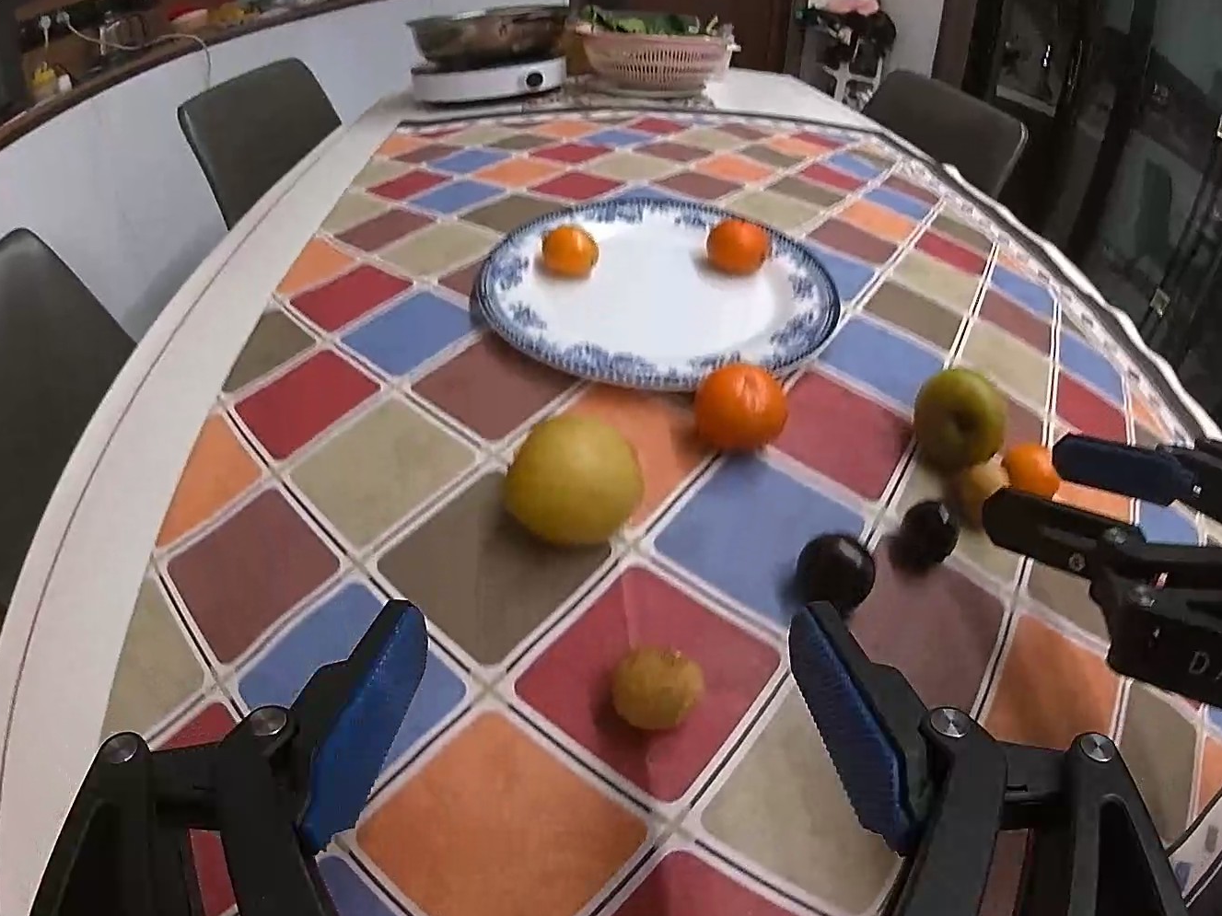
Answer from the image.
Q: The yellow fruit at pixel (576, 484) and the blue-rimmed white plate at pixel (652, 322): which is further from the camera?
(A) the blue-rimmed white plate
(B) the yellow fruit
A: A
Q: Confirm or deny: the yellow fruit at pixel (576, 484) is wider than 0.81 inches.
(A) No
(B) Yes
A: B
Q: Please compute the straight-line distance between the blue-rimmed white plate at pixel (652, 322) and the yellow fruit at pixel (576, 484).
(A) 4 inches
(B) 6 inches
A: B
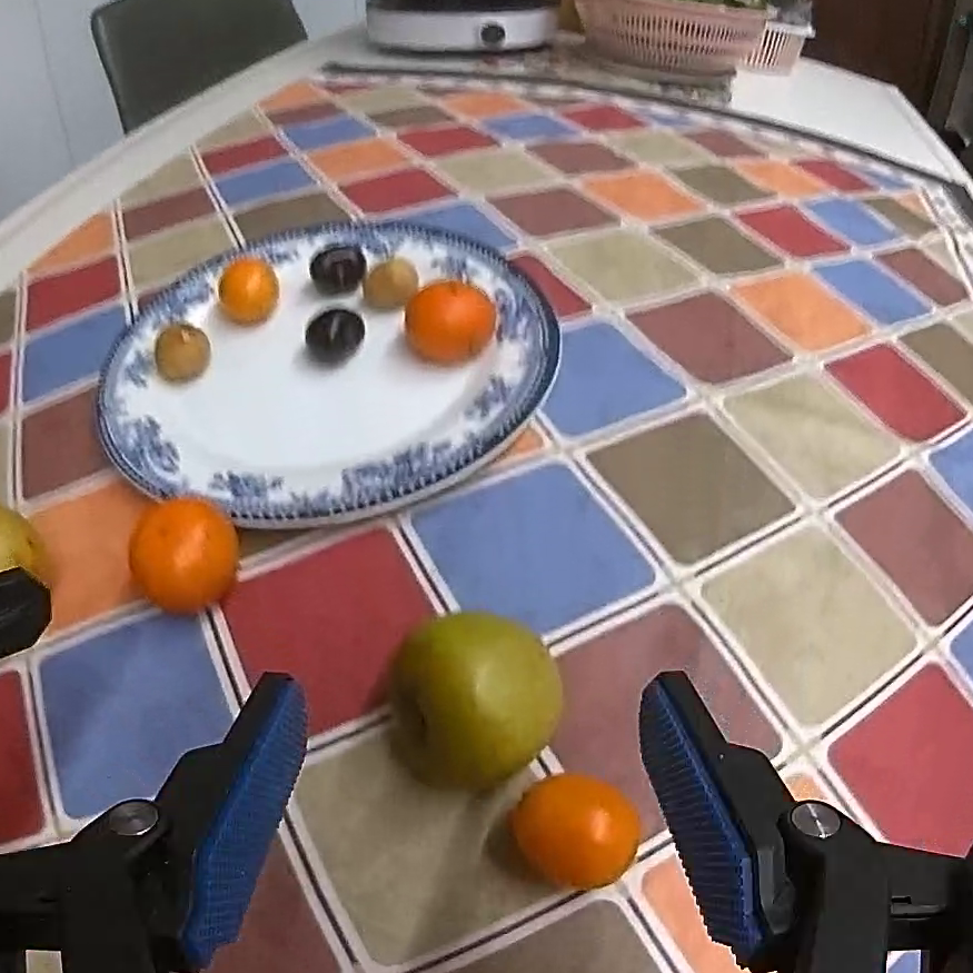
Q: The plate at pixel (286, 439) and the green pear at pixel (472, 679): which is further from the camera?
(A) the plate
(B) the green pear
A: A
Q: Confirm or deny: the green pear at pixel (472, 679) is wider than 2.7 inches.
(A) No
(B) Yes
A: A
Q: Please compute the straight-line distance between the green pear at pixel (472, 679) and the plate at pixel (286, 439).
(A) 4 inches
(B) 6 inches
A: B
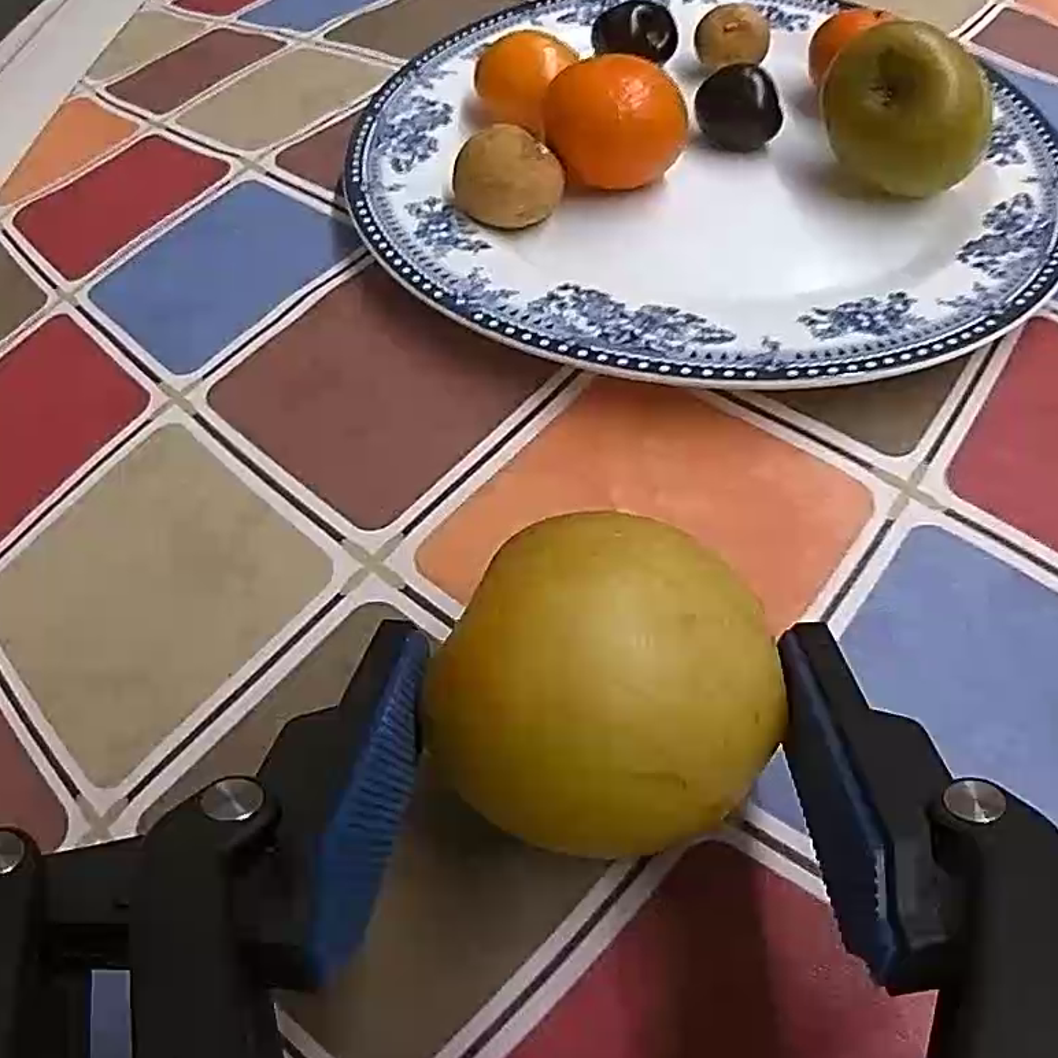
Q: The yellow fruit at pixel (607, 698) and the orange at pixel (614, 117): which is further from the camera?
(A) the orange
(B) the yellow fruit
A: A
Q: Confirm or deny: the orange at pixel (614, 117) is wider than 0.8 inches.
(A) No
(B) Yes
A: B
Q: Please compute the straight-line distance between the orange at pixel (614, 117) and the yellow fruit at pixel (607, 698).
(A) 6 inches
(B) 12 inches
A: A
